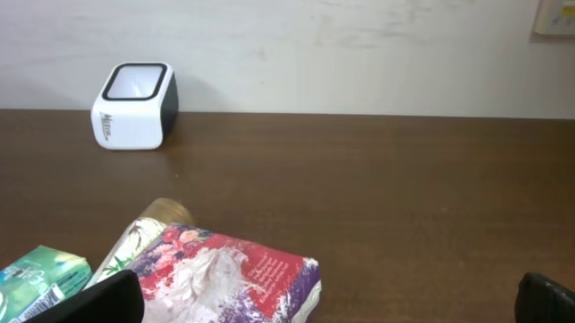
Query: Do you know how far the fingertips are from the green packet at [49, 273]?
Result: 0.278 m.
